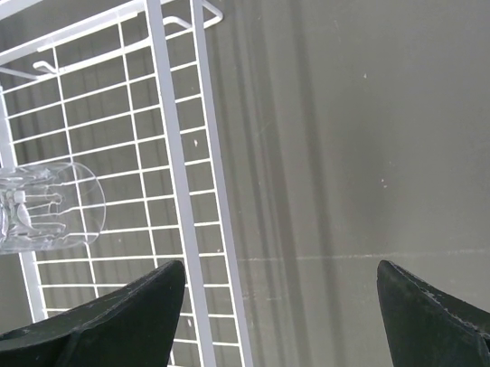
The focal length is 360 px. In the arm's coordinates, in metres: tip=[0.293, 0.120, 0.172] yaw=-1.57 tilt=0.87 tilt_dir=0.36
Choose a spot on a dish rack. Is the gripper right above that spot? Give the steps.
Dish rack: at (109, 94)
Going straight down, the gripper lands at: (355, 231)
Error right in the picture ≈ -0.263 m
Error up in the picture ≈ 0.134 m
Picture right, in the arm's axes = (cos(yaw), sin(yaw)) = (cos(-1.57), sin(-1.57)) = (0.001, -1.000)
Picture up, in the arm's axes = (-sin(yaw), cos(yaw)) = (1.000, 0.001)
Move = error right × picture right + error up × picture up = -0.263 × (0.001, -1.000) + 0.134 × (1.000, 0.001) = (0.134, 0.263) m
Goal = tip + move = (0.293, 0.120) + (0.134, 0.263) = (0.427, 0.383) m
Length of the move = √(0.134² + 0.263²) = 0.295 m
Lined up (within 0.02 m)? 0.295 ≥ 0.02, so no
